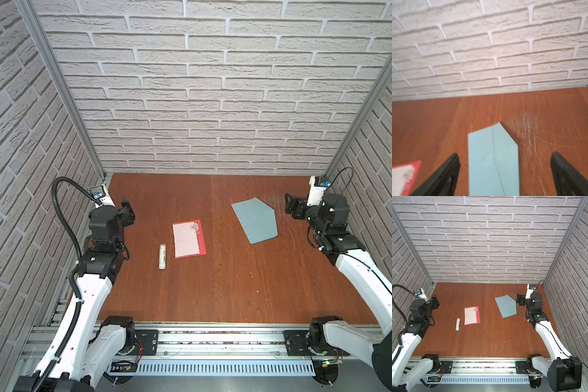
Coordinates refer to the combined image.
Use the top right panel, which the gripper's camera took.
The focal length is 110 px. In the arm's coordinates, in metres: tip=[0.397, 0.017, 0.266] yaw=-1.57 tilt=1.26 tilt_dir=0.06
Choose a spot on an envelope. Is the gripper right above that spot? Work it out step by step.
Envelope: pixel (493, 161)
Where the gripper would land: (523, 194)
Offset right in the picture ≈ -0.083 m
Offset up in the picture ≈ 0.077 m
Picture right, in the arm's axes = (cos(yaw), sin(yaw)) = (cos(-1.57), sin(-1.57)) = (0.001, -1.000)
Picture up, in the arm's axes = (-sin(yaw), cos(yaw)) = (1.000, 0.001)
Move = offset right × picture right + offset up × picture up = -0.083 × (0.001, -1.000) + 0.077 × (1.000, 0.001) = (0.077, 0.083) m
Target = tip + move = (0.397, 0.017) + (0.077, 0.083) = (0.474, 0.100) m
Distance to move = √(0.077² + 0.083²) = 0.113 m
Lined up (within 0.02 m)? 0.113 ≥ 0.02, so no
